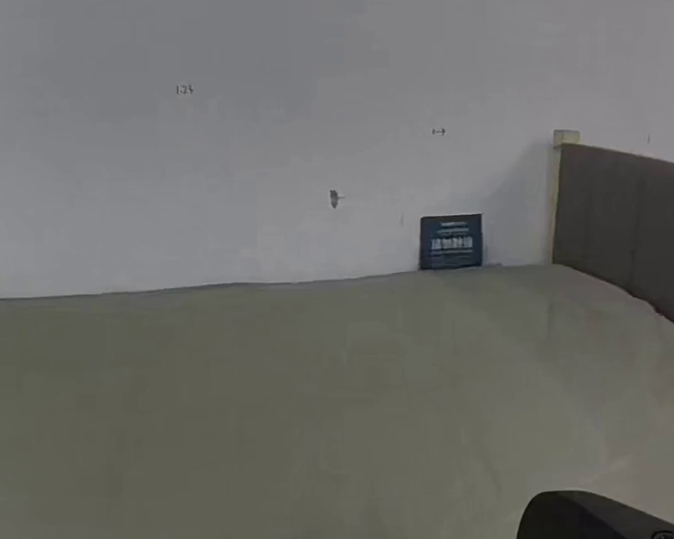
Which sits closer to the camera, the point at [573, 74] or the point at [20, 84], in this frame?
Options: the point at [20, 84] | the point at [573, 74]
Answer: the point at [20, 84]
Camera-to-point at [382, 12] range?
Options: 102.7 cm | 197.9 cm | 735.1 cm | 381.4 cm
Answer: 102.7 cm
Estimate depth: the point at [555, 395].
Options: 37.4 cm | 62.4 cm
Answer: 62.4 cm
